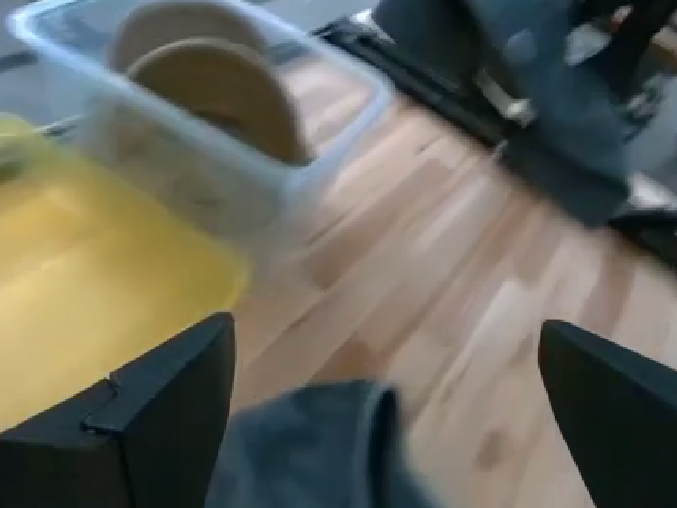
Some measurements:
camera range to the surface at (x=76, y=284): 16.4 inches.
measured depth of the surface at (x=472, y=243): 23.0 inches.
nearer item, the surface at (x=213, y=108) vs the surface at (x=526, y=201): The surface at (x=213, y=108).
